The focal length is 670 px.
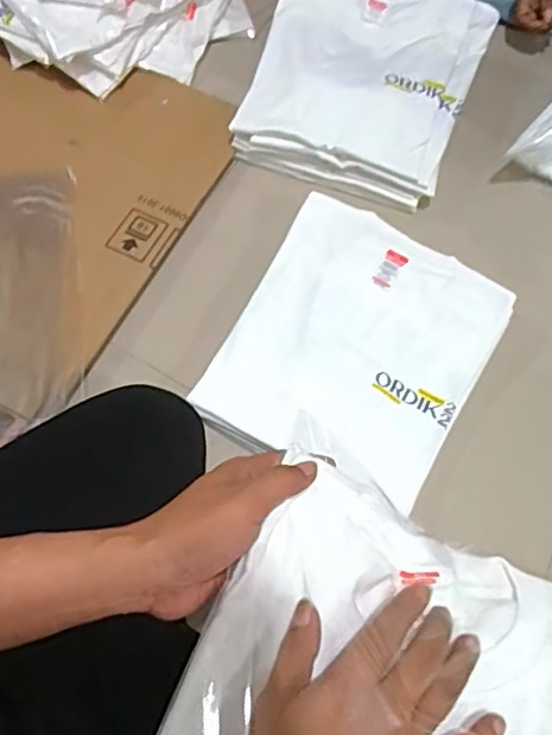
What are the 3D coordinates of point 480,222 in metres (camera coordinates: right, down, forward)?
(0.289, -0.207, 0.940)

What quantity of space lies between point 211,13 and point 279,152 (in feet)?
0.931

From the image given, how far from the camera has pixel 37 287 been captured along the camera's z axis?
84.8 centimetres

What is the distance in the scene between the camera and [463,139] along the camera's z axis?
3.184 feet

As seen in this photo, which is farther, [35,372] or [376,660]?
[35,372]

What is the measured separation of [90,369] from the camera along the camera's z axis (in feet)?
2.713

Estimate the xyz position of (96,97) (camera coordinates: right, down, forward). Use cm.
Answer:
(-26.8, -40.4, 96.4)

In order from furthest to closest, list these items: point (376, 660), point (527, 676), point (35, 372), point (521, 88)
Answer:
point (521, 88) → point (35, 372) → point (527, 676) → point (376, 660)

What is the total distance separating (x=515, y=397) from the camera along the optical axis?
0.856 metres

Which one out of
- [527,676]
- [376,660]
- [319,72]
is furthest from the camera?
[319,72]

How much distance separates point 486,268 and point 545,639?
55.4 centimetres

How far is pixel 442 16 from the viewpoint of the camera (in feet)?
3.097

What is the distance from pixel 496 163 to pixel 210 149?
0.419 meters

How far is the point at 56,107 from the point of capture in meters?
0.957

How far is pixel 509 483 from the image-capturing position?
0.824 m

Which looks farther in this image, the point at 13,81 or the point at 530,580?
the point at 13,81

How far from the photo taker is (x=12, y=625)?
0.392 metres

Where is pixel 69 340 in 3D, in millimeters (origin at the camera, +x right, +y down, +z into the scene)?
(-259, -34, 830)

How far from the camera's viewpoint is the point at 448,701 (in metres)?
0.426

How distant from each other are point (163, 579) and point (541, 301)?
0.692m

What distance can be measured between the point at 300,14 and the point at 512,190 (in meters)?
0.398

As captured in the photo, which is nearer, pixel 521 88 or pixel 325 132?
pixel 325 132

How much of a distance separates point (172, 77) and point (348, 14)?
0.274 meters
